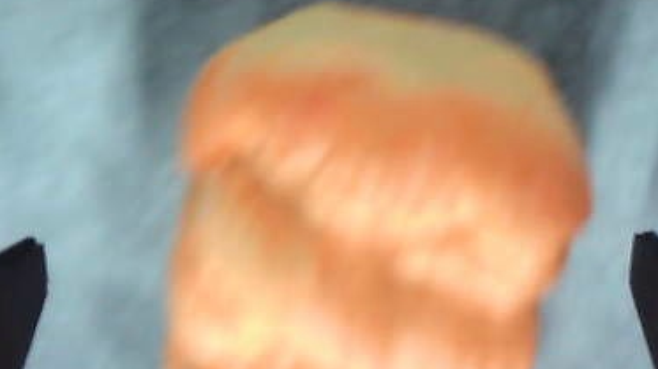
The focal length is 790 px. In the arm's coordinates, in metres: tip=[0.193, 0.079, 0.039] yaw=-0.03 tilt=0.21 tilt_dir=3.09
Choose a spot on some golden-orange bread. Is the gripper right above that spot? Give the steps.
Golden-orange bread: at (376, 251)
Going straight down, the gripper lands at: (343, 261)
Gap right in the image: about 0.008 m
Gap up in the image: about 0.013 m
Image right, in the arm's axes = (cos(yaw), sin(yaw)) = (cos(-0.03), sin(-0.03)) = (1.000, -0.030)
Image up, in the arm's axes = (-sin(yaw), cos(yaw)) = (0.030, 1.000)
Move = gap right * image right + gap up * image up = 0.008 * (1.000, -0.030) + 0.013 * (0.030, 1.000) = (0.008, 0.013) m
Goal = tip + move = (0.193, 0.079) + (0.008, 0.013) = (0.201, 0.092) m
Distance to move = sqrt(0.008^2 + 0.013^2) = 0.015 m
Lined up (within 0.02 m)? 0.015 < 0.02, so yes
